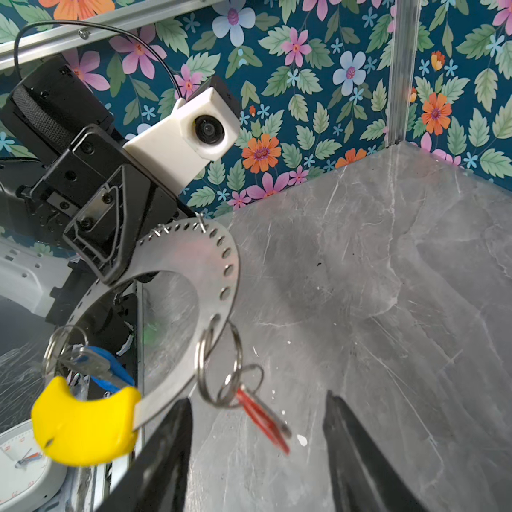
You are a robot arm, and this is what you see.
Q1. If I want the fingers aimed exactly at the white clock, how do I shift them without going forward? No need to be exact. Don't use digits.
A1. Left by two hundred seventy-nine millimetres and down by two hundred eighty-nine millimetres

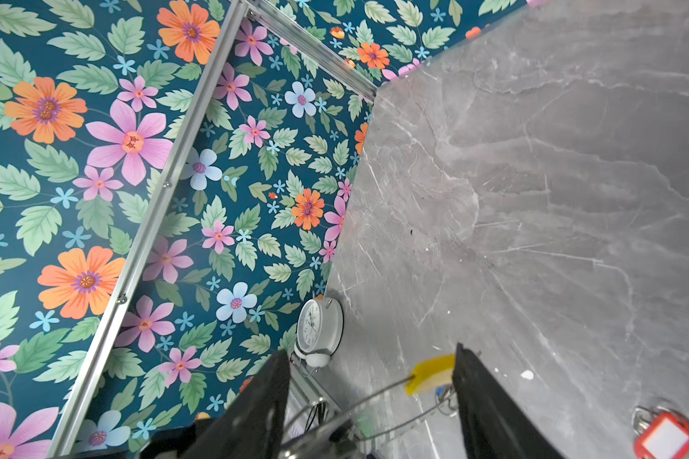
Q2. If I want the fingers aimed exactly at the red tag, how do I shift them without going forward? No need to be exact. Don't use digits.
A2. Right by two hundred thirty-nine millimetres and down by one hundred sixty-eight millimetres

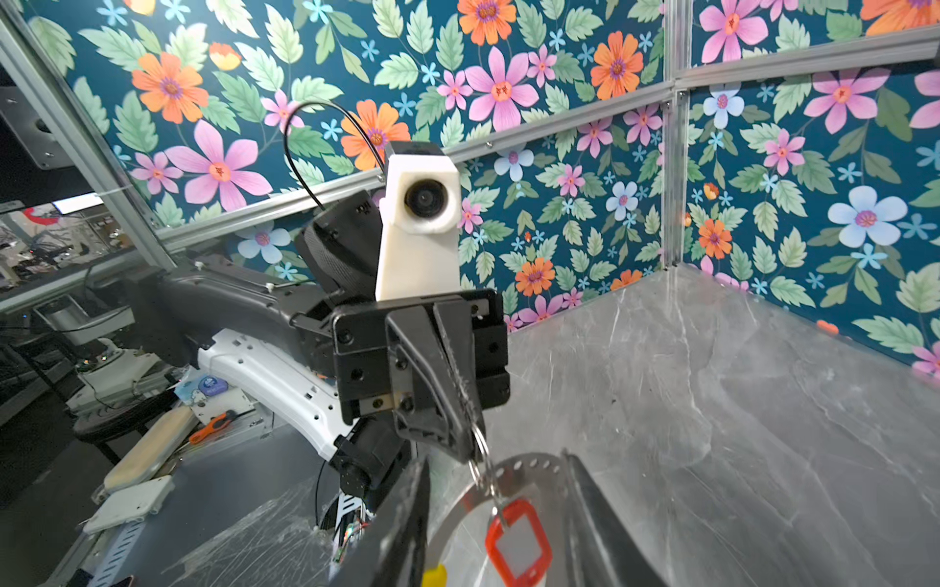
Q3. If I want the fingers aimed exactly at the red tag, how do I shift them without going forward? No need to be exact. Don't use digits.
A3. Right by twelve millimetres and down by thirty-one millimetres

